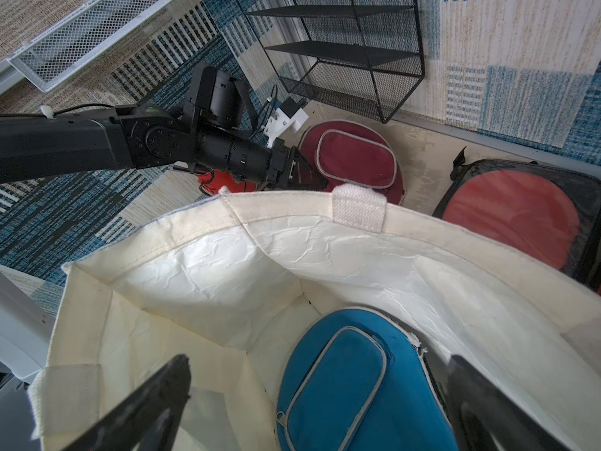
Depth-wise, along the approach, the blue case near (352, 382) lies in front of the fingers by 14.2 cm.
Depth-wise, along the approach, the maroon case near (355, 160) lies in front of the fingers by 42.6 cm.
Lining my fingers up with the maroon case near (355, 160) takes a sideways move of 6.7 cm right.
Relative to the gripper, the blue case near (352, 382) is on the right.
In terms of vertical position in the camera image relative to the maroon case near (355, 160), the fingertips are further down.
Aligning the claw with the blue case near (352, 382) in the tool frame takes 4.0 cm right and 21.1 cm down.
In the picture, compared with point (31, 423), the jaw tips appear higher.
